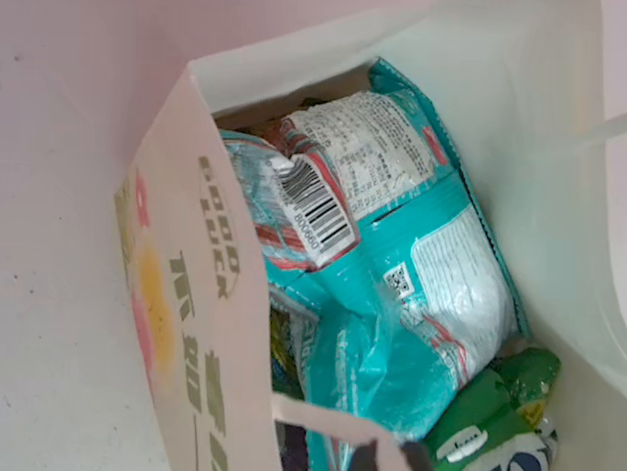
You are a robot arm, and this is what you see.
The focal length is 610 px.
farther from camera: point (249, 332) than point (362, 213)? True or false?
False
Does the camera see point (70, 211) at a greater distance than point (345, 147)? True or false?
True
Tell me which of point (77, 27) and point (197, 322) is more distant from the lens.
point (77, 27)
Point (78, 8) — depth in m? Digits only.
0.410
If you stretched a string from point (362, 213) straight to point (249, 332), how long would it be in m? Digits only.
0.107
